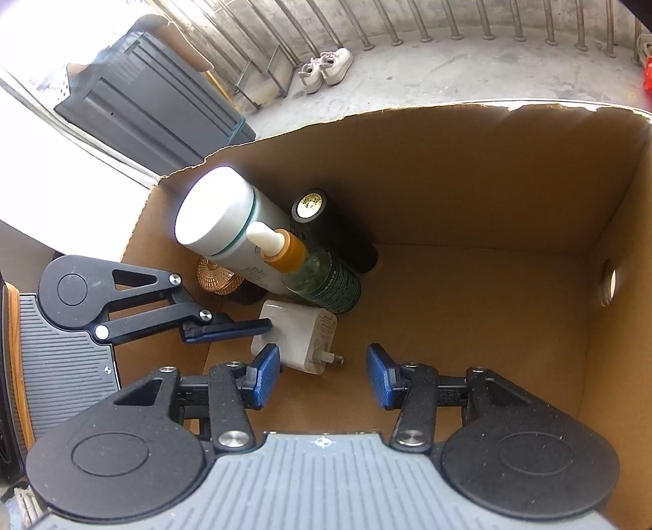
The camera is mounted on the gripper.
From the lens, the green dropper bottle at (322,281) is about 170 mm away.
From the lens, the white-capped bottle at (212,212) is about 147 mm away.
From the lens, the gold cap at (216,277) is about 222 mm away.
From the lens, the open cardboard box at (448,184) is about 130 mm away.
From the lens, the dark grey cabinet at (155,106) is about 772 mm away.
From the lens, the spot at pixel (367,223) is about 189 mm away.
